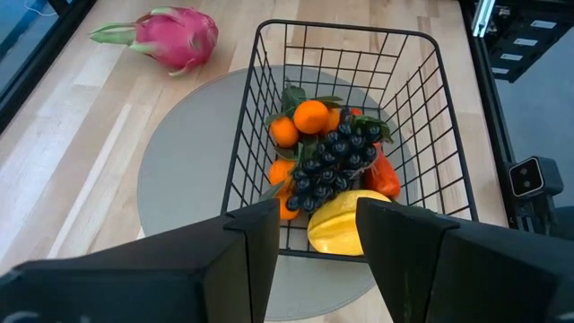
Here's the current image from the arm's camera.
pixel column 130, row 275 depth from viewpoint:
3.6cm.
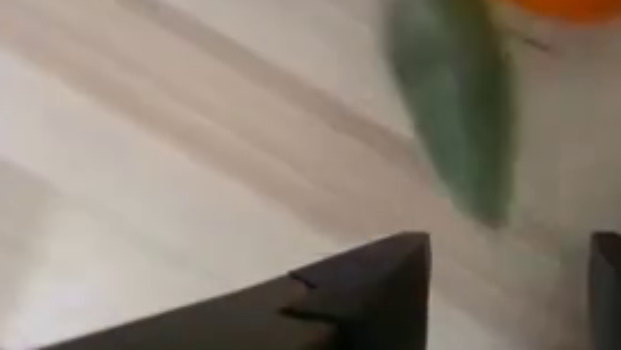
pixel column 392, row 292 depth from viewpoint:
8.4cm.
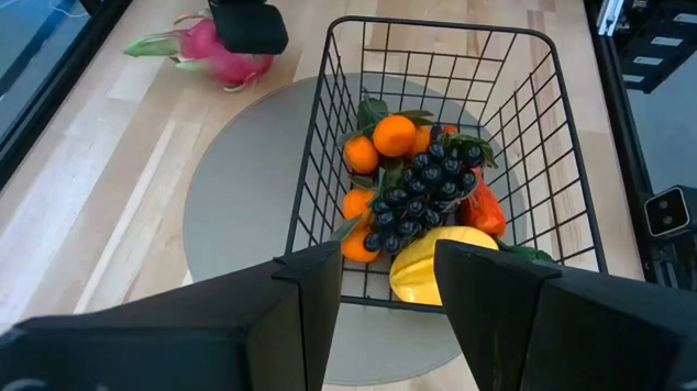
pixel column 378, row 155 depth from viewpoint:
40.2cm.
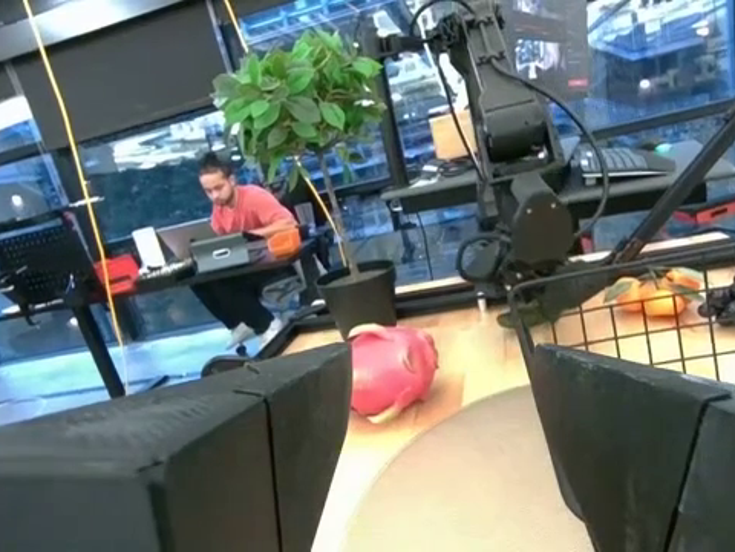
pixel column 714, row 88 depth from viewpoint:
303.4cm.
